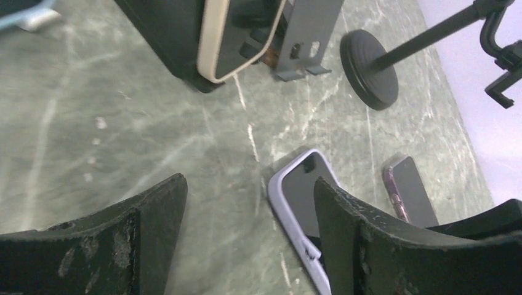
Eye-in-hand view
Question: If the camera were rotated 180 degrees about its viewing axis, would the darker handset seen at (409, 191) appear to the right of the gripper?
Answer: no

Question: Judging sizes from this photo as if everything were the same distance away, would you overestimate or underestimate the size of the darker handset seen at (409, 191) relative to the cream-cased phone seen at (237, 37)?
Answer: underestimate

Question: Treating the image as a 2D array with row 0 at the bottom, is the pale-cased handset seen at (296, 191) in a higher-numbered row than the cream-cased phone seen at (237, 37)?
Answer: no

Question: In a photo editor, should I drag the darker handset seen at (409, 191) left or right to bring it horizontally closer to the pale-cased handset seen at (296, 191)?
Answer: left

